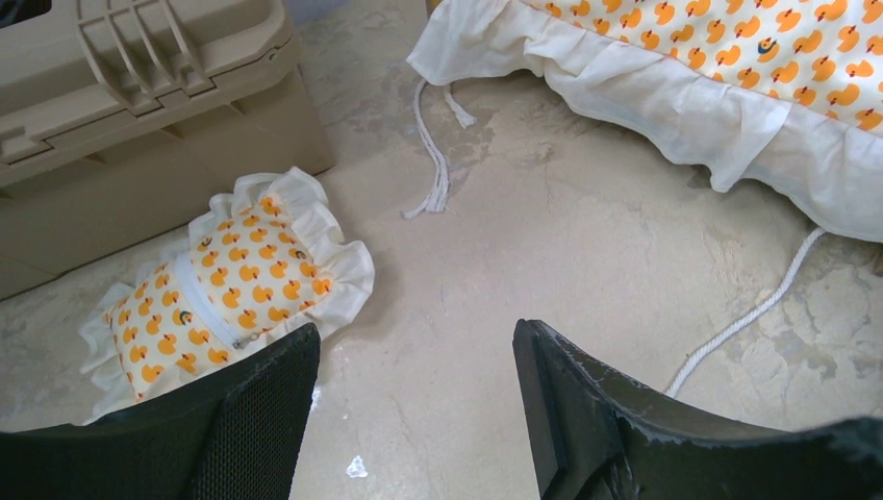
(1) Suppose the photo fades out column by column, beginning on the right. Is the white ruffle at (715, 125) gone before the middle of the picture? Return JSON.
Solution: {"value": "yes"}
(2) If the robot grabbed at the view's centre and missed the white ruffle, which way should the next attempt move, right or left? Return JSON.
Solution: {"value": "right"}
